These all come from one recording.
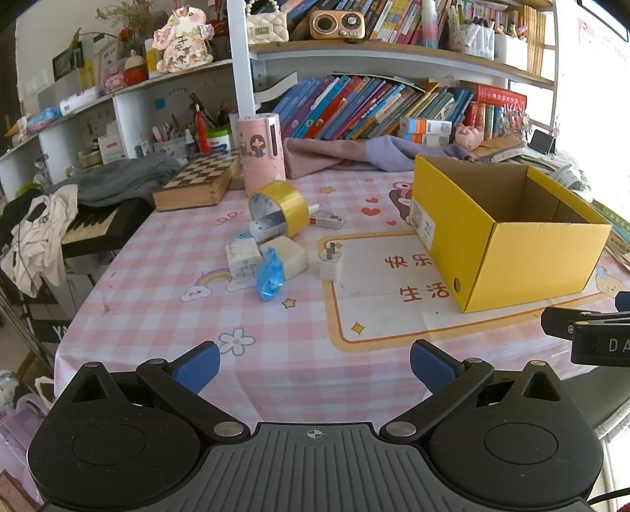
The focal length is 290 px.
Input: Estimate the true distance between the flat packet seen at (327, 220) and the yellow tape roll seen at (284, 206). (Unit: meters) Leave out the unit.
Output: 0.093
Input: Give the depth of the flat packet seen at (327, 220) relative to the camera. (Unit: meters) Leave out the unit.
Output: 0.467
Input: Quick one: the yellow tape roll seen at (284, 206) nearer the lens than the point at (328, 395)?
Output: No
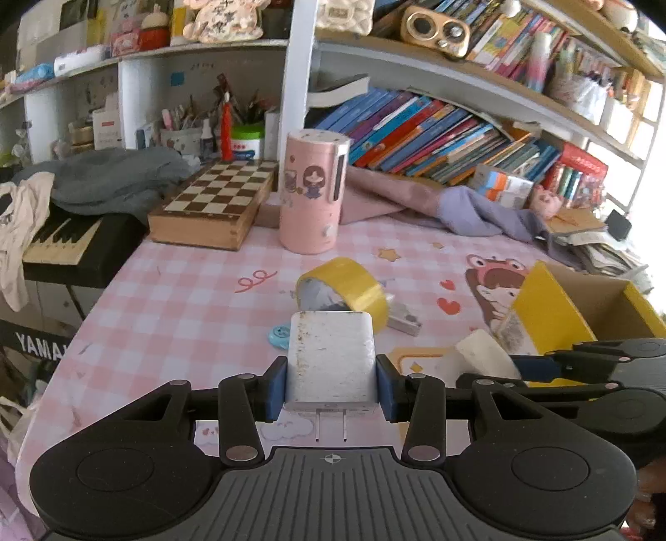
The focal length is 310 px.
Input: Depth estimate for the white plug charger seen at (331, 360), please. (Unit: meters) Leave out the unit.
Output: 0.139
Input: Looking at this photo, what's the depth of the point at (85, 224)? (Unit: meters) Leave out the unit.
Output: 0.402
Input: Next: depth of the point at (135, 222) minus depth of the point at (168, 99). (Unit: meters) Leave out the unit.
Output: -0.264
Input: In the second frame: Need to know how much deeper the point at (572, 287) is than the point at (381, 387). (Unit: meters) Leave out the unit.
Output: 0.201
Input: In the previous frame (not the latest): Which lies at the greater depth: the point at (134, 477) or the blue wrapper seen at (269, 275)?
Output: blue wrapper seen at (269, 275)
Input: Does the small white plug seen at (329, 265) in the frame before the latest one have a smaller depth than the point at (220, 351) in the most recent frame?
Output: No
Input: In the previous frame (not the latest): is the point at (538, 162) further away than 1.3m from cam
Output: No
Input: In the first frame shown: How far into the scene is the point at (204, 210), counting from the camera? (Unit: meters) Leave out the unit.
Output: 0.559
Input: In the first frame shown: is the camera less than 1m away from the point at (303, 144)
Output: Yes
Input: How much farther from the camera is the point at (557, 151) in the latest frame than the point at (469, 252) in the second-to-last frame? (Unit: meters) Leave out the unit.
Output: 0.311
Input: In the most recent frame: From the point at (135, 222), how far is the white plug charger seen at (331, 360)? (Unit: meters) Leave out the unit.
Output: 0.458
